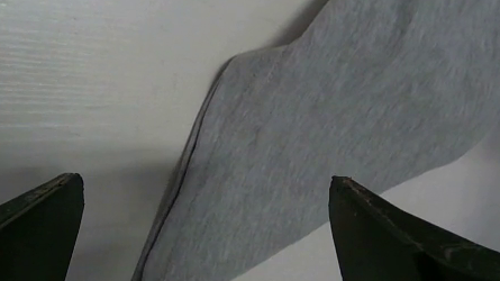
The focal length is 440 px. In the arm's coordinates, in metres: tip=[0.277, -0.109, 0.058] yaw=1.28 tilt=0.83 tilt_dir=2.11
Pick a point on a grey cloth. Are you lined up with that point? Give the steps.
Grey cloth: pixel (432, 41)
Where the gripper would land if it went straight down: (140, 147)
Error right in the image ≈ 0.182 m
Error up in the image ≈ 0.036 m
Image right, in the arm's axes = (cos(yaw), sin(yaw)) = (cos(1.28), sin(1.28)) = (0.287, 0.958)
Image up, in the arm's axes = (-sin(yaw), cos(yaw)) = (-0.958, 0.287)
Move = error right × image right + error up × image up = 0.182 × (0.287, 0.958) + 0.036 × (-0.958, 0.287) = (0.018, 0.185) m
Goal = tip + move = (0.277, -0.109) + (0.018, 0.185) = (0.295, 0.076) m
Length of the move = √(0.018² + 0.185²) = 0.186 m
Lined up (within 0.02 m)? 0.186 ≥ 0.02, so no
